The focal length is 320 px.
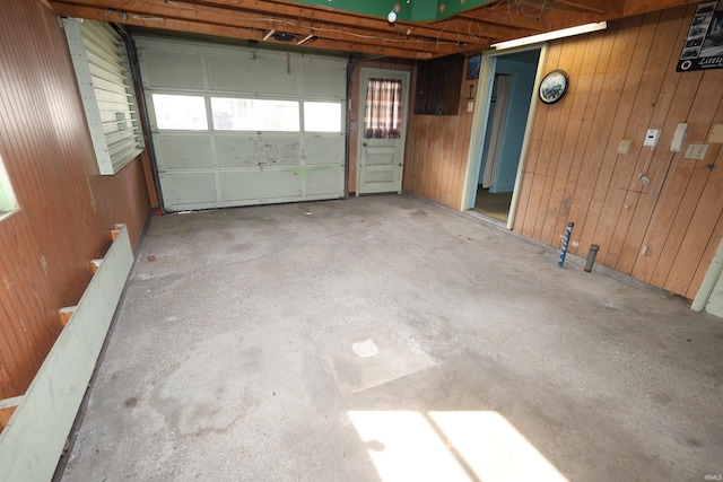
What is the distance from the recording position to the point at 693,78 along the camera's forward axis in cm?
267

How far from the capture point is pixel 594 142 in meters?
3.39

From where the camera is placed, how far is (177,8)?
9.41 ft

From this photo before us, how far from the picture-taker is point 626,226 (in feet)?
10.6

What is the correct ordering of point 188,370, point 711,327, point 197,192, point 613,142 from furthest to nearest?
point 197,192 → point 613,142 → point 711,327 → point 188,370

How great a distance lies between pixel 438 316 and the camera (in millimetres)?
2641

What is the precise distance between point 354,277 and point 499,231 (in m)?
2.54

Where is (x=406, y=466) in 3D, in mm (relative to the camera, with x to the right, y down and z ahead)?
(206, 1045, 1497)

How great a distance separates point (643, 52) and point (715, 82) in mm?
645

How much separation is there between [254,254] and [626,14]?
4.06 metres

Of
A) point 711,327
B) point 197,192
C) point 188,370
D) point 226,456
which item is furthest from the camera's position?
point 197,192

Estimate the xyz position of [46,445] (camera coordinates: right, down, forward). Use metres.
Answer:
(-1.25, 0.81, 1.28)

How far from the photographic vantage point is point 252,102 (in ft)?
16.7

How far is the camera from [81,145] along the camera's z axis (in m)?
2.43

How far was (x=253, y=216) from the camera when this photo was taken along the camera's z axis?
506 centimetres

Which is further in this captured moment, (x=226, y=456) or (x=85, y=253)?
(x=85, y=253)

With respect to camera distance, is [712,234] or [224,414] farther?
[712,234]

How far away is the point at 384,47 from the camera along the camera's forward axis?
422 cm

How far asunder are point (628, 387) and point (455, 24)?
127 inches

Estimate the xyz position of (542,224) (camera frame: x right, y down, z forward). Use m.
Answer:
(2.27, -0.21, 4.06)

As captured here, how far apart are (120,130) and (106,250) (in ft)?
5.32

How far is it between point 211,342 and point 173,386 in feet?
1.32

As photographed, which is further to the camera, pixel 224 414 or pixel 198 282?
pixel 198 282
